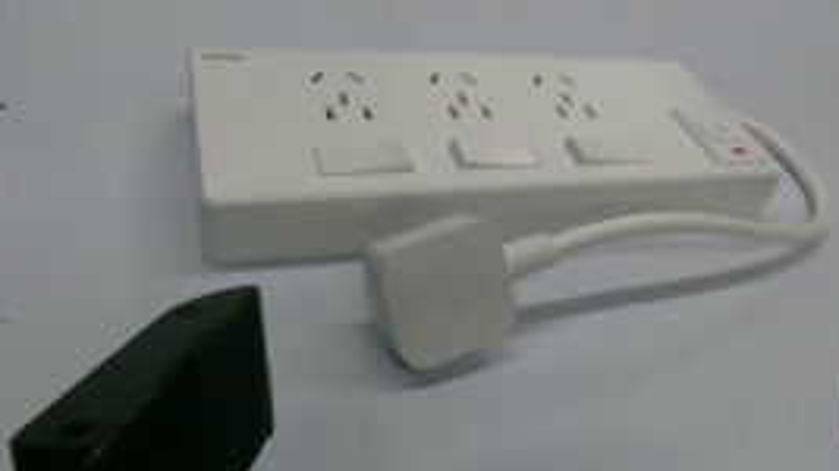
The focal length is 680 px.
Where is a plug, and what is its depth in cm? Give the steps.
Position in the image: (438, 268)
Edge pixels: (374, 313), (512, 268)
Size in the image = √((512 − 374)² + (313 − 268)²) = 145 px
True size ≈ 3.9 cm
Distance from the camera = focal length × true size / size in the image = 680 × 3.9 / 145 = 18.3 cm
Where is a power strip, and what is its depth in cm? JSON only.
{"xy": [359, 142], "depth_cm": 22.2}
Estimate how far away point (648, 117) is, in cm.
27.7
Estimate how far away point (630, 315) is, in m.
0.227
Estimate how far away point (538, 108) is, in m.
0.263
